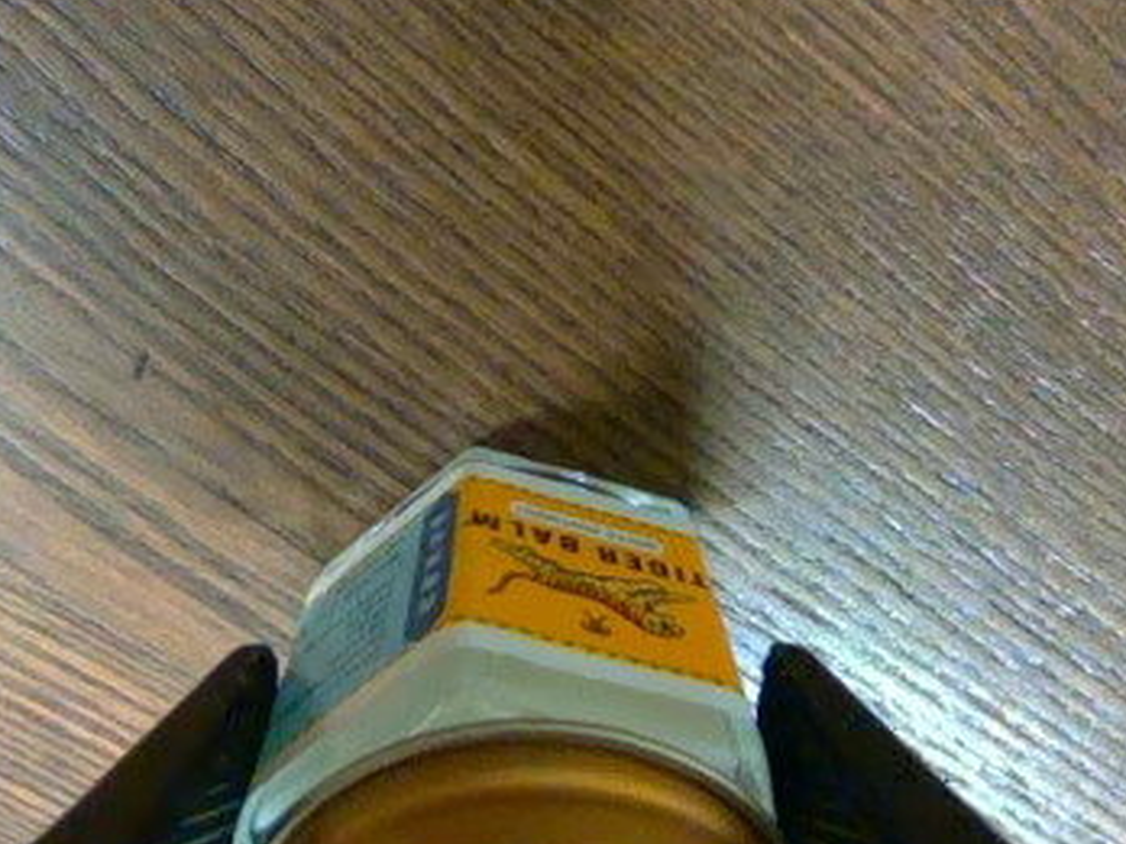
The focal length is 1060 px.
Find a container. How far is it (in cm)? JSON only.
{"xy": [512, 764], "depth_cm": 6.8}
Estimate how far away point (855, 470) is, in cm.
10.9
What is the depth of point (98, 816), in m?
0.065
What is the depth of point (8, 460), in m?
0.107
